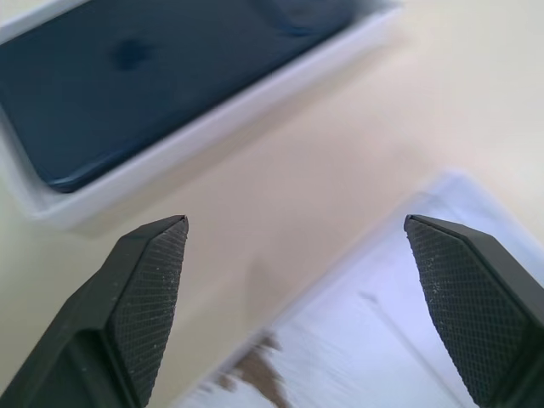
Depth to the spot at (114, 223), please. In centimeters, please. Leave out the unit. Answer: 14.7
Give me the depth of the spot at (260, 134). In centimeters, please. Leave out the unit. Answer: 16.3
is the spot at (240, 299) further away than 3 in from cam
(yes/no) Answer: Yes.
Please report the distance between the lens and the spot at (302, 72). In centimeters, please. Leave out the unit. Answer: 16.1
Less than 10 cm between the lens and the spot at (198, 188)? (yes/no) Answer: No.
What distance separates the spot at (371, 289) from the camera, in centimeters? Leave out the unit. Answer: 14.1
